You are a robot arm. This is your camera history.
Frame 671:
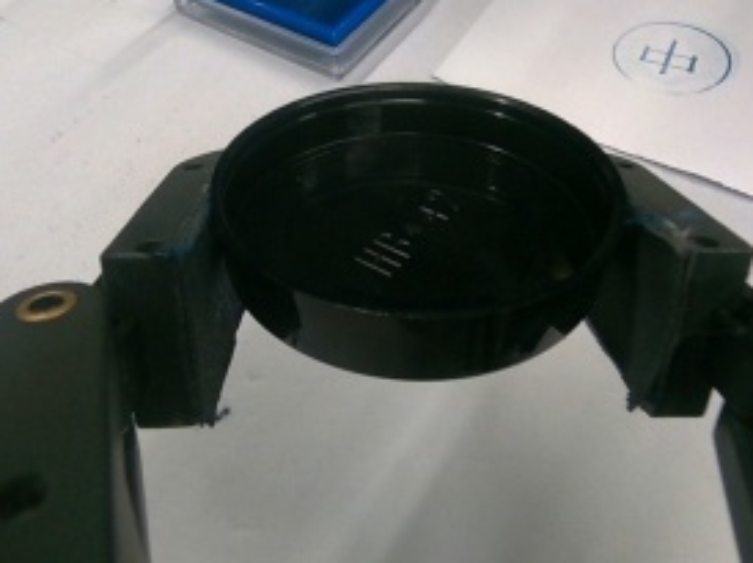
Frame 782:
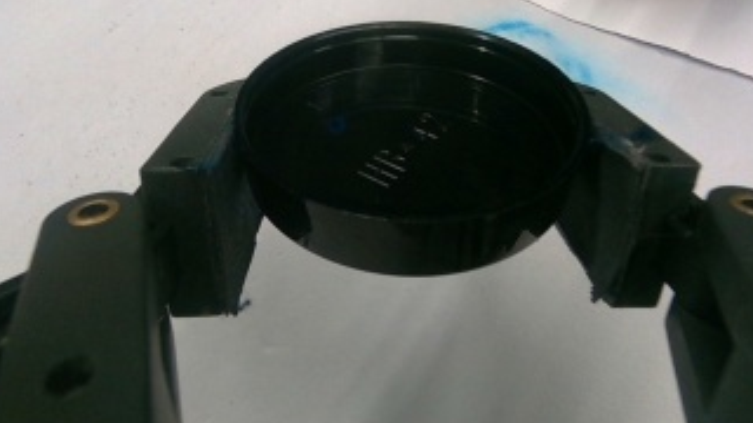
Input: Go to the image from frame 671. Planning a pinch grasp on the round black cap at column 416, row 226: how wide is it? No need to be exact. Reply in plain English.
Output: Best guess: 0.06 m.
